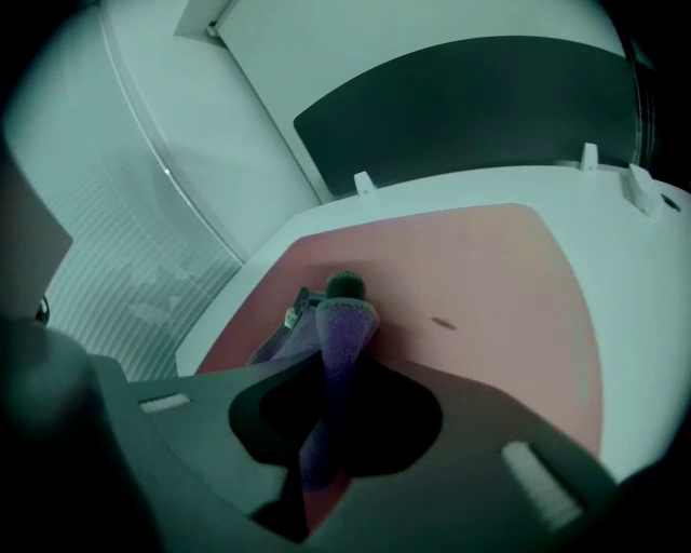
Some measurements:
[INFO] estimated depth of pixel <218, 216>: 0.43 m.
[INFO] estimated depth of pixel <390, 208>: 0.30 m.
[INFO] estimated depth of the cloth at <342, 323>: 0.09 m.
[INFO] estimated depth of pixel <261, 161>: 0.53 m.
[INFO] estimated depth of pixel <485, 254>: 0.13 m.
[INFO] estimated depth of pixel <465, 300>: 0.12 m.
